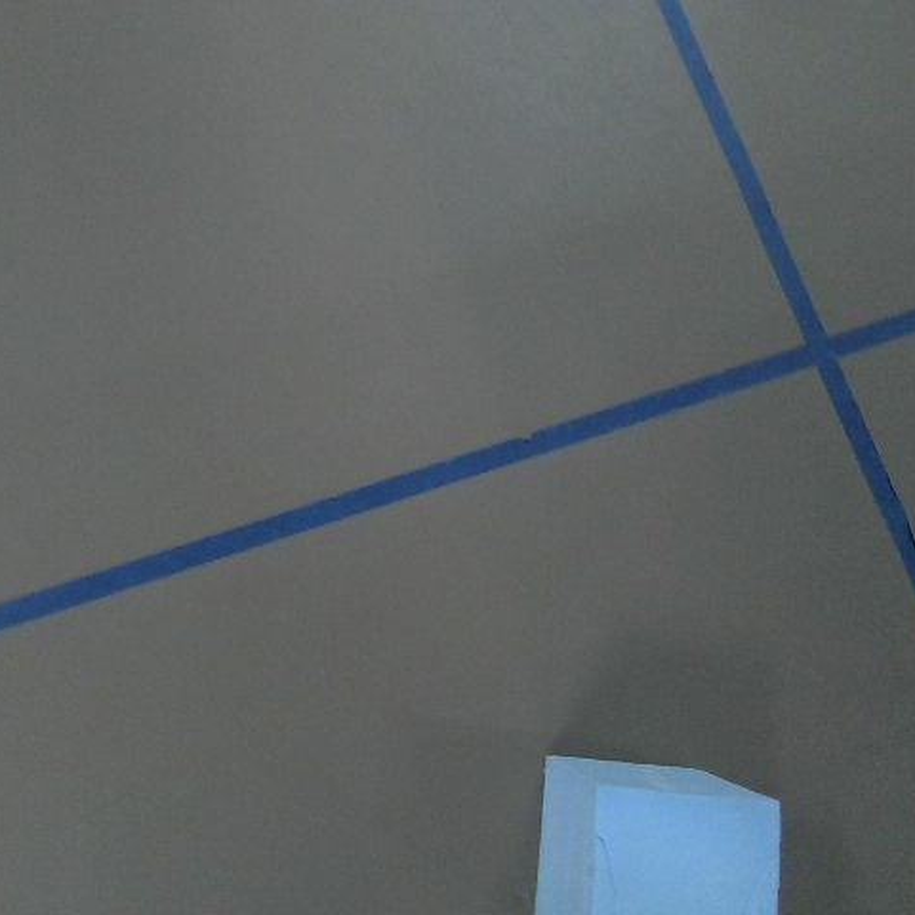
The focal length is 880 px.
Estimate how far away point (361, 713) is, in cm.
33.7
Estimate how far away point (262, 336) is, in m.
0.359
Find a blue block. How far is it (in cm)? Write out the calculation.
Pixel: (641, 839)
Edge pixels: (542, 835), (778, 843)
Size in the image = sqrt((778 - 542)^2 + (843 - 835)^2) = 236 px
Actual size ≈ 8.1 cm
Depth = focal length * actual size / size in the image = 880 * 8.1 / 236 = 30.2 cm
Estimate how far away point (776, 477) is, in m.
0.363
